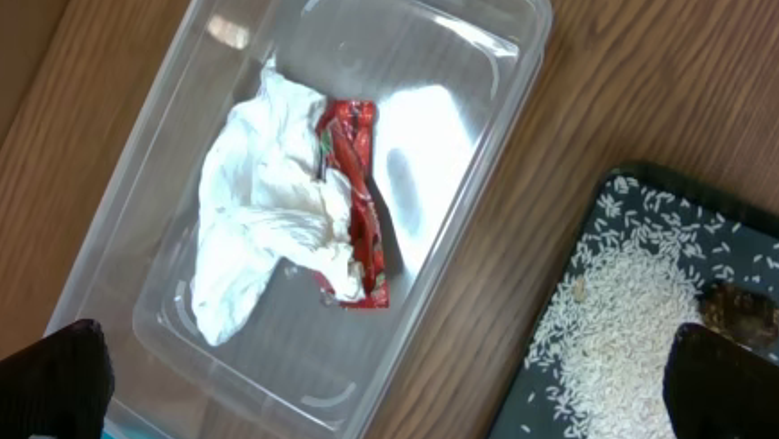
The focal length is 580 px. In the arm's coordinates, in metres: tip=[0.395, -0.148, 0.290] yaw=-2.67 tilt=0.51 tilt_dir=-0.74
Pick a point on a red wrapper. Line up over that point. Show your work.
Red wrapper: pixel (344, 128)
Where the gripper would land: (474, 214)
Gap right in the picture ≈ -0.085 m
Gap up in the picture ≈ 0.057 m
Picture right, in the arm's axes = (cos(yaw), sin(yaw)) = (cos(-2.67), sin(-2.67)) = (-0.891, -0.454)
Picture up, in the arm's axes = (-sin(yaw), cos(yaw)) = (0.454, -0.891)
Move = gap right · picture right + gap up · picture up = -0.085 · (-0.891, -0.454) + 0.057 · (0.454, -0.891) = (0.102, -0.012) m
Target = tip + move = (0.395, -0.148) + (0.102, -0.012) = (0.497, -0.160) m
Distance to move = √(0.102² + (-0.012)²) = 0.103 m
Lined up to begin with (within 0.02 m)? 0.103 ≥ 0.02, so no
